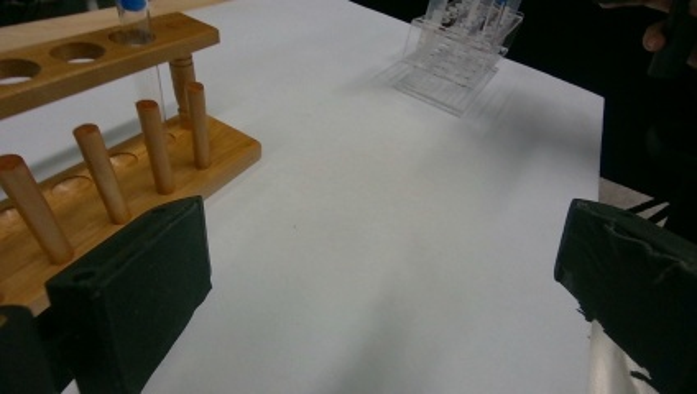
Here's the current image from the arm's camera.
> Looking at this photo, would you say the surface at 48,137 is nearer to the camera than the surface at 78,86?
No
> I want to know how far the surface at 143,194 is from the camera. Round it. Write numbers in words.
Twenty-one centimetres
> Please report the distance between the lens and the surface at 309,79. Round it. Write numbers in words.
Thirty-seven centimetres
